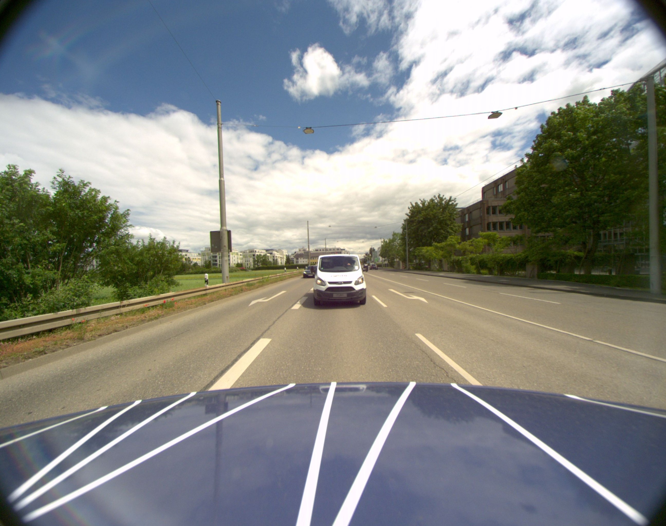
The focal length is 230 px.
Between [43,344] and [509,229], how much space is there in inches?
2189

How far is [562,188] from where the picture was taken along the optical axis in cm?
1783

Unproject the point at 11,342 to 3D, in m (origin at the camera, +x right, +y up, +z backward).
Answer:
(-5.70, -1.35, -4.14)

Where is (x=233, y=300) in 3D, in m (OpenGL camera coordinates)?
(-4.67, -1.62, -10.82)

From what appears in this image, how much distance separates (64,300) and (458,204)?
50492 mm

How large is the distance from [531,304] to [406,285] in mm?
8287

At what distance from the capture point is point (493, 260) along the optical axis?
2546cm

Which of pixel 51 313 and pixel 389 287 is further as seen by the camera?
pixel 389 287

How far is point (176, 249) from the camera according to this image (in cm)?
831

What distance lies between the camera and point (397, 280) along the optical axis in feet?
73.0

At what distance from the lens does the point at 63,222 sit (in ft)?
16.5

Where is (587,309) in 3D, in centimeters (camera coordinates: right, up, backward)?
(870, -150, -803)

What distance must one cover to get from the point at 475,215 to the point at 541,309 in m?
46.2

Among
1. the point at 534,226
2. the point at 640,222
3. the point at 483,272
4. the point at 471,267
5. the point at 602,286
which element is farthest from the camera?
the point at 471,267

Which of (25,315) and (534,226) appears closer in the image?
(25,315)

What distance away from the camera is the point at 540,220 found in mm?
16023

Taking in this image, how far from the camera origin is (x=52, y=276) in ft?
18.5

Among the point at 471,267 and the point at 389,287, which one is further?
the point at 471,267

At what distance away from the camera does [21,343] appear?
14.0 ft

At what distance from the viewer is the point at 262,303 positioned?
33.3ft

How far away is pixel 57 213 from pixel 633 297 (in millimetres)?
19593

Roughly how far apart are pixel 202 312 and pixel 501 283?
60.7 ft

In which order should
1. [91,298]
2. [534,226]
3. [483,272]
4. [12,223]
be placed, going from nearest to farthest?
1. [12,223]
2. [91,298]
3. [534,226]
4. [483,272]
